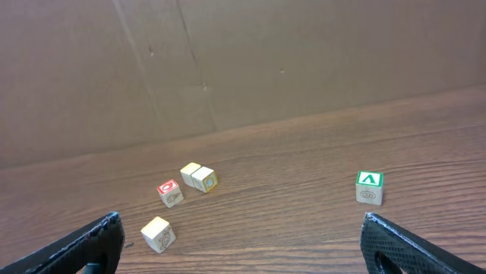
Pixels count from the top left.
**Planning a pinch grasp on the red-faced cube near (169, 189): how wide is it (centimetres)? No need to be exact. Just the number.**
3

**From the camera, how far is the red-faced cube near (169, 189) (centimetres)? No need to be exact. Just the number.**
41

